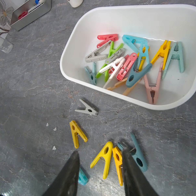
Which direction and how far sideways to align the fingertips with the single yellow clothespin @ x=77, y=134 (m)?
Left 0.048 meters
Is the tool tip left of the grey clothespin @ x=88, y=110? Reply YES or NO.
NO
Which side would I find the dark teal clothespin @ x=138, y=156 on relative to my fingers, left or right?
Right
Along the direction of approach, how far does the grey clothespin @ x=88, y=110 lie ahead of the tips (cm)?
14.4 centimeters
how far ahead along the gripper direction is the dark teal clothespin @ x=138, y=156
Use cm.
6.1 centimeters
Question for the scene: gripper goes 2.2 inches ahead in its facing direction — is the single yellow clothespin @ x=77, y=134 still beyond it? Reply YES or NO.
YES
